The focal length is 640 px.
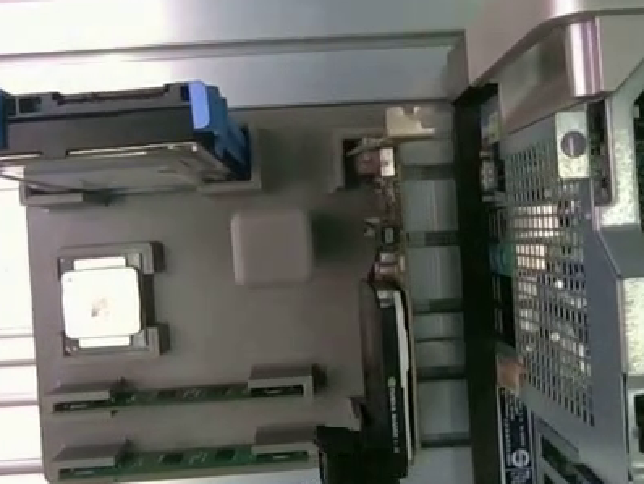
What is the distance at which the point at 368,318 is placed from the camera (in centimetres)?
32.1

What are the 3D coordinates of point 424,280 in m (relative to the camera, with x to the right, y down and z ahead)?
(0.061, 0.023, 0.380)

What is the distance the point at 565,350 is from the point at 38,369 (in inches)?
11.32

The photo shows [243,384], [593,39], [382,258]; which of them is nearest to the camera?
[593,39]

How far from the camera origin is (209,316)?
0.370m

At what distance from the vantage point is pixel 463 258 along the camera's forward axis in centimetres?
36.5

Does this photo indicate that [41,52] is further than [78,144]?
Yes

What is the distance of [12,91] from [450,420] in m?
0.325

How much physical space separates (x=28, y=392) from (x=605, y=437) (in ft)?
1.027

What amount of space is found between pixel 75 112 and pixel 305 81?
0.180 metres

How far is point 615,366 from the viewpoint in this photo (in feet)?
0.711

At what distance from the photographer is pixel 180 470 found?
35.8 cm

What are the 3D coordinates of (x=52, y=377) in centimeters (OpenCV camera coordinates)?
(-15.6, 7.8, 37.0)

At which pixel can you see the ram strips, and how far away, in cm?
[188, 392], 36.2 cm

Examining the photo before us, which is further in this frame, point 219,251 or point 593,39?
point 219,251

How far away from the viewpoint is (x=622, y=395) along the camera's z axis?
213mm

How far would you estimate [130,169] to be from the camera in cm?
26.4

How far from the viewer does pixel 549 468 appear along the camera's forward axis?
342mm
